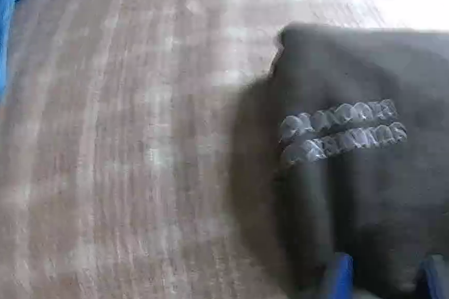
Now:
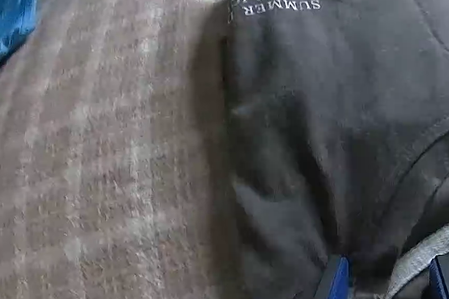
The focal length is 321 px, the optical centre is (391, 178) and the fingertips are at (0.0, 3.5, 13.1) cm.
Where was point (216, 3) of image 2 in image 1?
[244, 88]
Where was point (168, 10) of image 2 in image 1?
[180, 92]
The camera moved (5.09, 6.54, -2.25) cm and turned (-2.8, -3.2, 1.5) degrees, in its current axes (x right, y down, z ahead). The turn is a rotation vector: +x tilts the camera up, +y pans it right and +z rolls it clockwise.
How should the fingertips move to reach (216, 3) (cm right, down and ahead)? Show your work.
In image 1: (244, 88)
Lens distortion: too large to triangulate
Depth by eye ≈ 18.0 cm
Right of the camera ≈ -12.6 cm
Down from the camera ≈ -12.6 cm
From the fingertips = (right, down, depth) − fingertips = (-12.6, -12.6, 18.0) − (0.0, 3.5, 13.1) = (-12.6, -16.1, 4.9) cm
Is that point where the fingertips would close? no
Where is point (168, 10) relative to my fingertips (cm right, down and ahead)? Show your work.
In image 1: (180, 92)
Lens distortion: too large to triangulate
Depth by eye ≈ 16.5 cm
Right of the camera ≈ -16.1 cm
Down from the camera ≈ -12.1 cm
From the fingertips = (right, down, depth) − fingertips = (-16.1, -12.1, 16.5) − (0.0, 3.5, 13.1) = (-16.1, -15.6, 3.4) cm
Is that point where the fingertips would close? no
